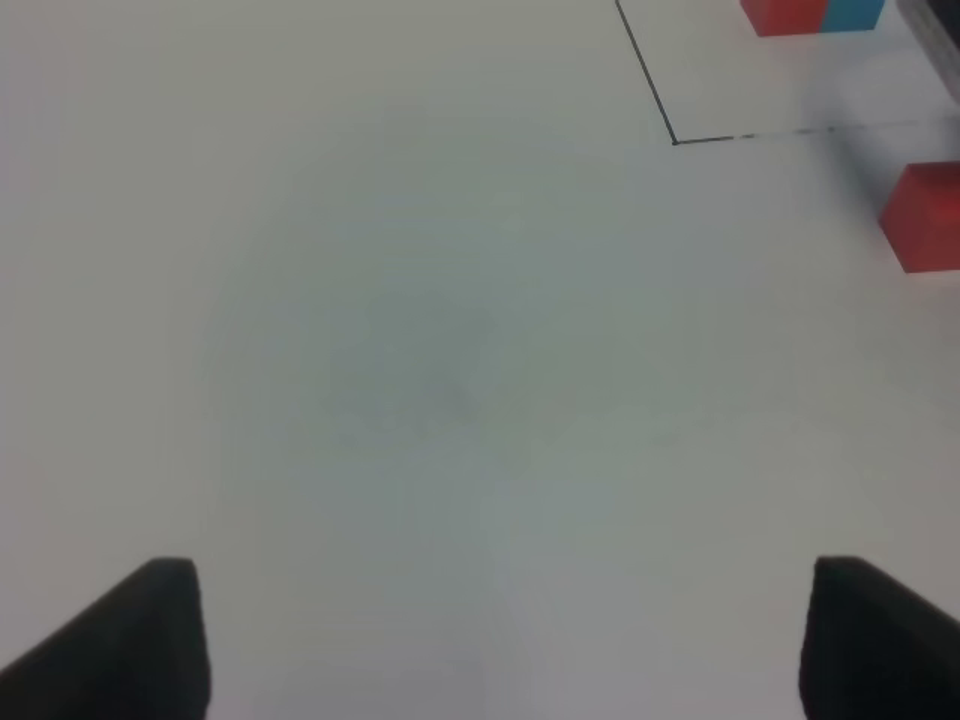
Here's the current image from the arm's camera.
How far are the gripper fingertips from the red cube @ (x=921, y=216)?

16.1 inches

